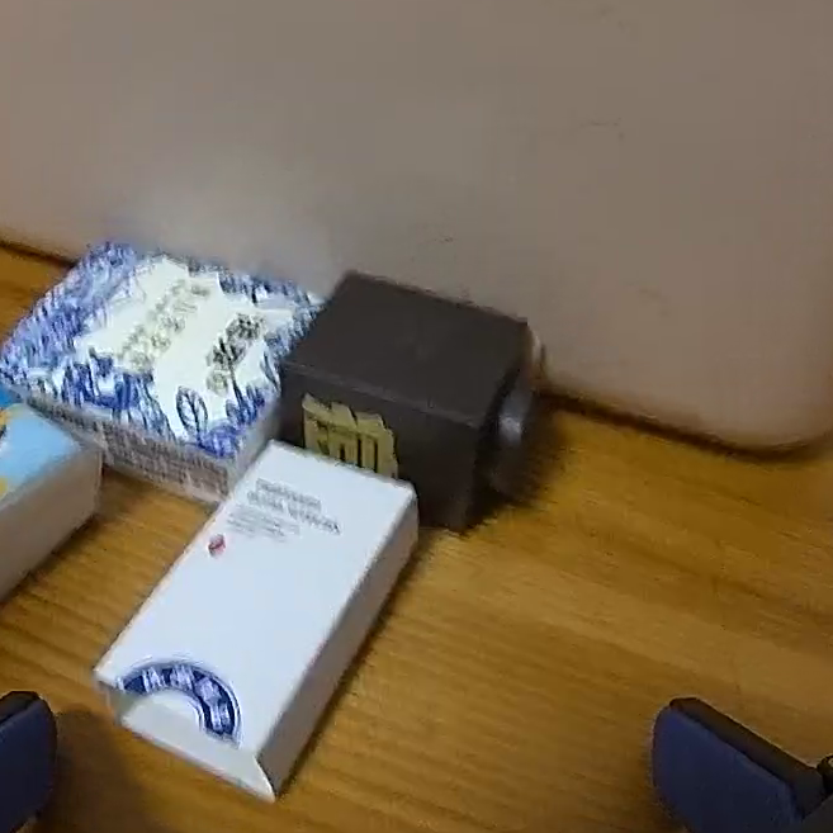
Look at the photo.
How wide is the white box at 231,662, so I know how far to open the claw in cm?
To fit around the white box at 231,662, the fingers should spread 3.4 centimetres.

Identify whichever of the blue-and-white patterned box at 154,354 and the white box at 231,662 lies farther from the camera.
Between the blue-and-white patterned box at 154,354 and the white box at 231,662, the object deeper in the scene is the blue-and-white patterned box.

